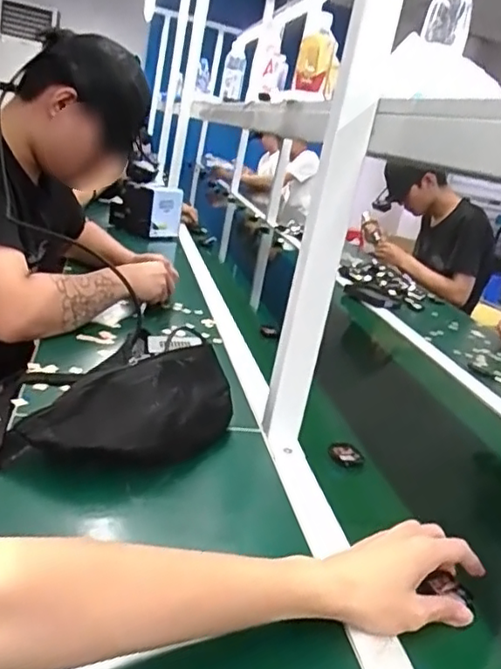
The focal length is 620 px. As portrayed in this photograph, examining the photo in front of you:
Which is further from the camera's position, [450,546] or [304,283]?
[304,283]

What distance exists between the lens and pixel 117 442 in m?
0.637

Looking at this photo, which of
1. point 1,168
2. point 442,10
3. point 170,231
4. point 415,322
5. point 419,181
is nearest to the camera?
point 1,168

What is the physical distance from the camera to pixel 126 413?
2.178ft

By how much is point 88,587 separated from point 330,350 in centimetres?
231.5

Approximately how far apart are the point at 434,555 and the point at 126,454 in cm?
31.2

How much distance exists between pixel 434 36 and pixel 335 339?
1.553m

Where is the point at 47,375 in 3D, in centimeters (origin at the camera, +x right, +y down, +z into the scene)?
(-27.2, 5.4, 84.6)

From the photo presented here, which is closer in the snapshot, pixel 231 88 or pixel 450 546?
pixel 450 546

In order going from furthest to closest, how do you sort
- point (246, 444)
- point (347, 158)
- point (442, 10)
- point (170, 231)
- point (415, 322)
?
point (170, 231), point (415, 322), point (442, 10), point (246, 444), point (347, 158)

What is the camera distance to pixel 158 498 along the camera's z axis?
2.094 feet

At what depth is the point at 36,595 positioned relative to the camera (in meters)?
0.352

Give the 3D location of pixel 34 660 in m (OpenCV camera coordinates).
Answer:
(-0.123, 0.186, 0.365)

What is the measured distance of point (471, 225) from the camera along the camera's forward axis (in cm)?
217.9

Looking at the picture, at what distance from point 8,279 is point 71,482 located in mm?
434

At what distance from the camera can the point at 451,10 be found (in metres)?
1.136

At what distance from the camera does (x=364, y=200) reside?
7.311 feet

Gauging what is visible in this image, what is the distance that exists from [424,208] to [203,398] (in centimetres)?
172.5

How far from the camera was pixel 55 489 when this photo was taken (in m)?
0.628

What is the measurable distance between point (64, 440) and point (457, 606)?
1.292 feet

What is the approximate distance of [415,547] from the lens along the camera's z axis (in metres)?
0.525

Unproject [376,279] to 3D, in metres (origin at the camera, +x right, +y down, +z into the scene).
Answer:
(0.377, -0.163, 1.839)

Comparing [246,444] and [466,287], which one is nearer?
[246,444]
